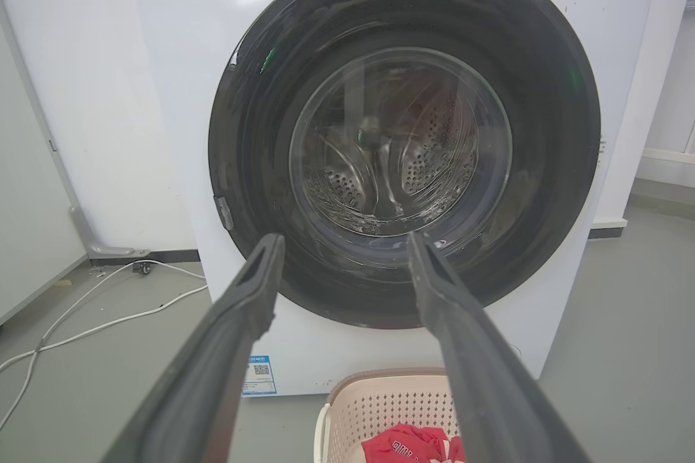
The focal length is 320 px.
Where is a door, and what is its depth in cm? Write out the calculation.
Position in the image: (251, 160)
Edge pixels: (209, 164), (593, 164)
Apparent size = 593 − 209 = 384 px
True size ≈ 48.6 cm
Depth = focal length × true size ÷ apparent size = 320 × 48.6 ÷ 384 = 40.5 cm
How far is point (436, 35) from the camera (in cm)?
35.0
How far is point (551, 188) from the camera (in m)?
0.412
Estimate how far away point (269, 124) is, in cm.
39.3
